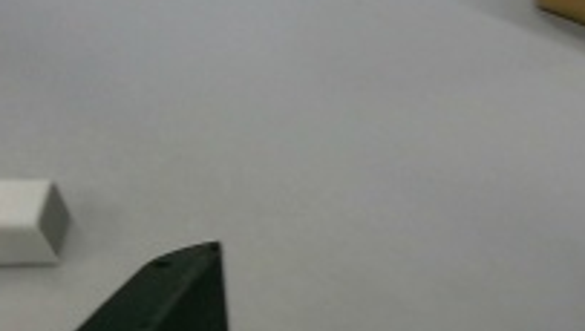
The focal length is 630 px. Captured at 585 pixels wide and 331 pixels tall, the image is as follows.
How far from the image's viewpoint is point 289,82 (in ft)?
0.833

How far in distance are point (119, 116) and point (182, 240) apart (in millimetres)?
67

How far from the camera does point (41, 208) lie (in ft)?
0.629

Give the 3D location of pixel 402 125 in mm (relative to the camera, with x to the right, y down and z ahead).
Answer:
(41, -15, 231)

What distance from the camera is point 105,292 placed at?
190mm

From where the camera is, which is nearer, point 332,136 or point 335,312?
point 335,312

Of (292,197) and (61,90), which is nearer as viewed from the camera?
(292,197)

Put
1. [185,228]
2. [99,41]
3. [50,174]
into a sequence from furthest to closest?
[99,41] > [50,174] > [185,228]

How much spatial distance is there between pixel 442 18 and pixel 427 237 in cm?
12.4

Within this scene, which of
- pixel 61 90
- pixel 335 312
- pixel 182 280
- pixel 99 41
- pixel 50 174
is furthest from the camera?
pixel 99 41

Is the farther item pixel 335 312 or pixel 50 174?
pixel 50 174

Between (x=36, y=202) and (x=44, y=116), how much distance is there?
0.220 feet

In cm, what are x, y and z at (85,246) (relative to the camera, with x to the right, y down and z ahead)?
(-6.3, 2.6, 20.4)

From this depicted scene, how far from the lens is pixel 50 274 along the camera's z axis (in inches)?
7.76

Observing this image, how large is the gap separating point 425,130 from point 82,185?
119 millimetres

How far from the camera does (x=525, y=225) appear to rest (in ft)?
0.629

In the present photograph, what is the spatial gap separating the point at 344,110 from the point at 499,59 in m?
0.071

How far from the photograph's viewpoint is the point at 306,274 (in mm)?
187

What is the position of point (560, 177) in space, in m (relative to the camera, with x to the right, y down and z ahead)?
(0.092, 0.003, 0.205)

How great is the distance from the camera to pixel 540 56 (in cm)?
25.3

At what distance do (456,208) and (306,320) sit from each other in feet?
0.206

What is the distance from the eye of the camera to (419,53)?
0.856 feet

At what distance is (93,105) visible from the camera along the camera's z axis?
253 millimetres
